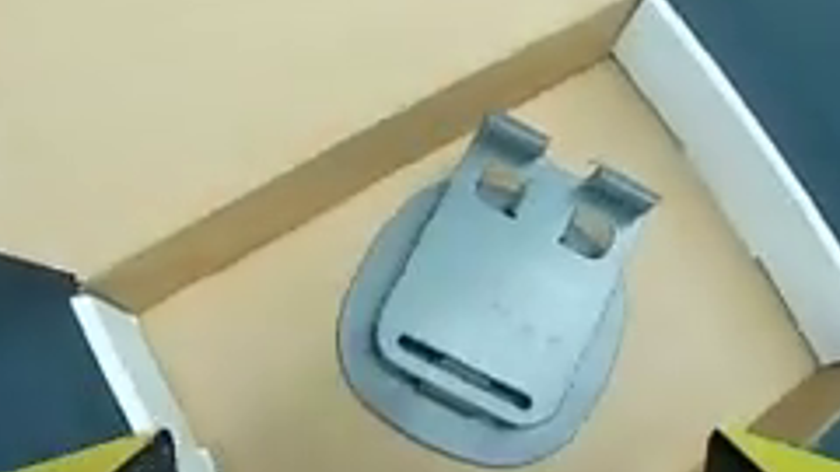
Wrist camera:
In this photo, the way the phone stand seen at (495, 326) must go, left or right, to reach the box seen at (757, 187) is right.
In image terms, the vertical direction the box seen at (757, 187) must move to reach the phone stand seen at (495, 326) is down.
